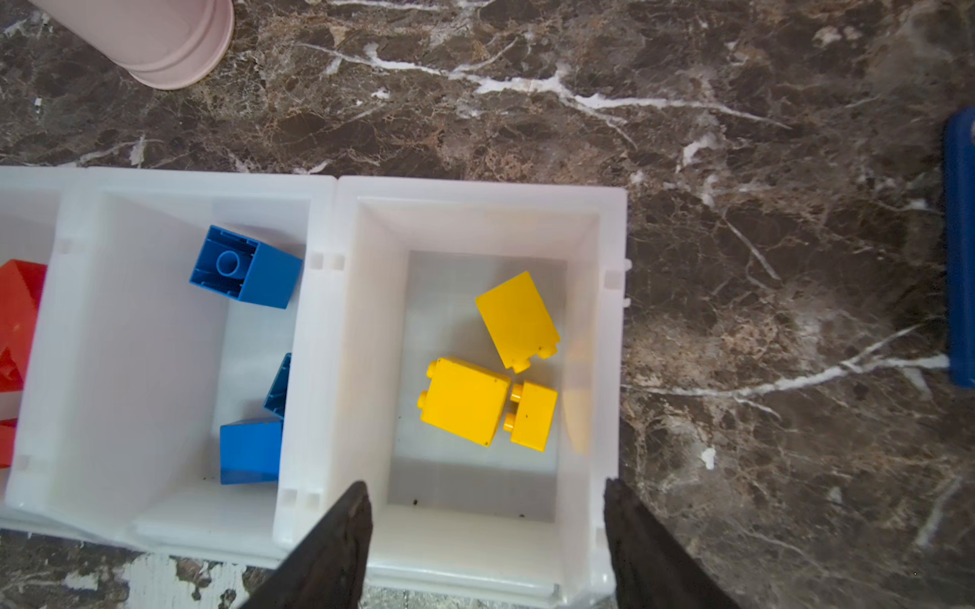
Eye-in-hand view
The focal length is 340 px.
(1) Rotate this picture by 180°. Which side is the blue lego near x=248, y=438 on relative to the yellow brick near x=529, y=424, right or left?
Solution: right
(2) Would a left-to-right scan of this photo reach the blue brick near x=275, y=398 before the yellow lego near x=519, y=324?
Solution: yes
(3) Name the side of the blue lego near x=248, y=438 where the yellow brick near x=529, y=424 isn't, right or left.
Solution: left
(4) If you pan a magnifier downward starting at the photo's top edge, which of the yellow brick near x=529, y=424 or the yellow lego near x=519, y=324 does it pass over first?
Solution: the yellow lego
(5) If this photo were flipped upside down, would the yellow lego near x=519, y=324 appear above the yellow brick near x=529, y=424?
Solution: no
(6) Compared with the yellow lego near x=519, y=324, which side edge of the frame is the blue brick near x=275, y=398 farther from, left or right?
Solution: right
